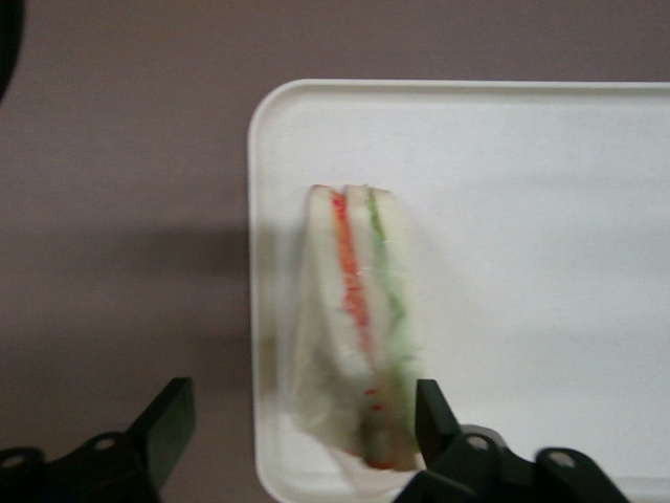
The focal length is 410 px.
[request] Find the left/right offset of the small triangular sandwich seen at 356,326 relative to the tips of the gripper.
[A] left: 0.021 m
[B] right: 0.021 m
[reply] B
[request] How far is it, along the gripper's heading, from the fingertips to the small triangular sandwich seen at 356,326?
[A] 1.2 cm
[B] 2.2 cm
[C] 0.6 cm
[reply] B
